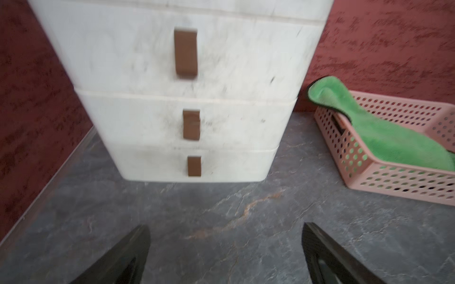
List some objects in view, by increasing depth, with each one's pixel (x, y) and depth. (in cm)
1. white drawer cabinet: [190, 90]; 17.9 cm
2. green towel: [389, 141]; 34.5 cm

